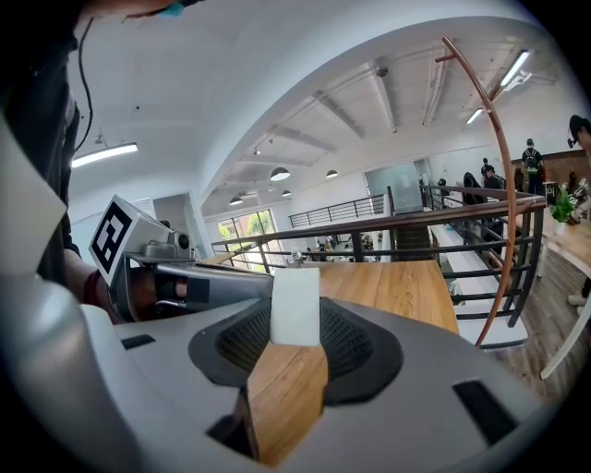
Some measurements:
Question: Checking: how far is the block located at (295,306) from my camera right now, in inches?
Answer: The estimated depth of the block located at (295,306) from the camera is 3.7in.

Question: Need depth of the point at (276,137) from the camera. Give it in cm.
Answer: The point at (276,137) appears at a camera distance of 340.2cm.

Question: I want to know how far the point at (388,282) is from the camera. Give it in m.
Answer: From the lens, the point at (388,282) is about 0.560m away.

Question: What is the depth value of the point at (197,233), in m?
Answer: The depth of the point at (197,233) is 2.884m.

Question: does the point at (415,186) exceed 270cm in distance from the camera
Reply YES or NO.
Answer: YES

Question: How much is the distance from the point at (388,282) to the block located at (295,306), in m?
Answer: distance from the point at (388,282) to the block located at (295,306) is roughly 0.651m

